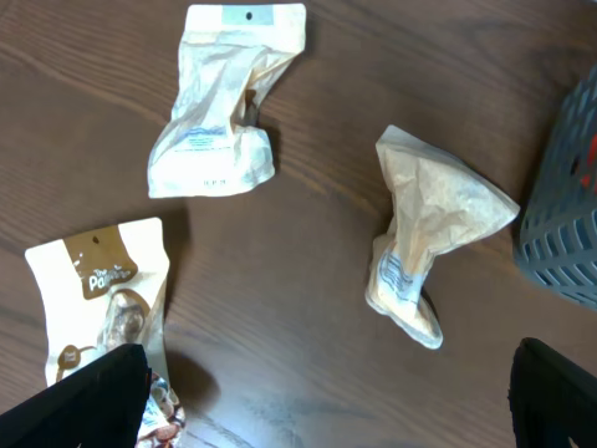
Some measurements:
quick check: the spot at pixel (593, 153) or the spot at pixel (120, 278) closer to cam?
The spot at pixel (593, 153)

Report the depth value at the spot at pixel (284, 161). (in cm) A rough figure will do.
Roughly 44 centimeters

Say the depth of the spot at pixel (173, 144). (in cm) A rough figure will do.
Roughly 41 centimeters

